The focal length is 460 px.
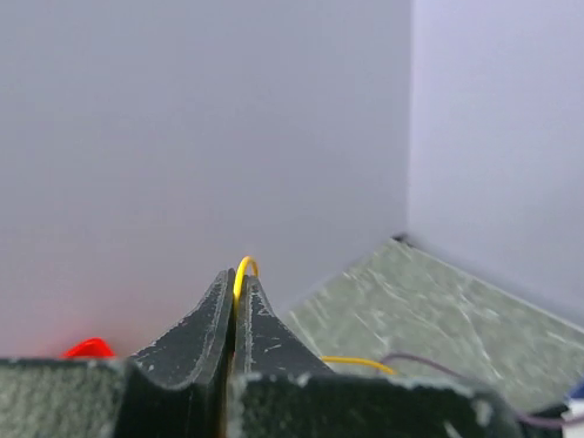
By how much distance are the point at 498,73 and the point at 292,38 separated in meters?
0.37

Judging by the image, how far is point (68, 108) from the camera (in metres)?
0.52

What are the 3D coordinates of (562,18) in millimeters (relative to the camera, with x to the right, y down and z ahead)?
(394, -293, 700)

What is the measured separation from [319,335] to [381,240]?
1.012 ft

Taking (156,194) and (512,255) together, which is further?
(512,255)

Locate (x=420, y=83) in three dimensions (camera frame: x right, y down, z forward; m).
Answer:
(0.252, -0.267, 0.931)

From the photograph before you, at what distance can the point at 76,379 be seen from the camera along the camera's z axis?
0.105ft

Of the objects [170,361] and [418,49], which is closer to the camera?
[170,361]

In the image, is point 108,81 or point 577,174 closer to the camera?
point 108,81

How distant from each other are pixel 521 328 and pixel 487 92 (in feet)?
1.45

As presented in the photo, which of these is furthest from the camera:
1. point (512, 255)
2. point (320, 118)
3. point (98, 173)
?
point (512, 255)

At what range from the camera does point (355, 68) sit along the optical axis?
82.0 centimetres

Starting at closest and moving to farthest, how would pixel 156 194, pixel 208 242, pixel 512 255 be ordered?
pixel 156 194
pixel 208 242
pixel 512 255

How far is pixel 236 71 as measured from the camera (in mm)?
662

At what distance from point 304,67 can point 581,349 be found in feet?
2.25

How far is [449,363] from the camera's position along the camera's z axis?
0.84 meters

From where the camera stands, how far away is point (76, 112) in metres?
0.53

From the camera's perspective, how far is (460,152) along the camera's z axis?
3.081 feet

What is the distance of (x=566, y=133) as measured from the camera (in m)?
0.77

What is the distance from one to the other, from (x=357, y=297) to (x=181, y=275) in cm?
41.3

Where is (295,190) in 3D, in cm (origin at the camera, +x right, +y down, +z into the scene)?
(0.5, -5.1, 84.9)

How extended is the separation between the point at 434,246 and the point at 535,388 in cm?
40.2

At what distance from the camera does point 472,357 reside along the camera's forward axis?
84.5cm
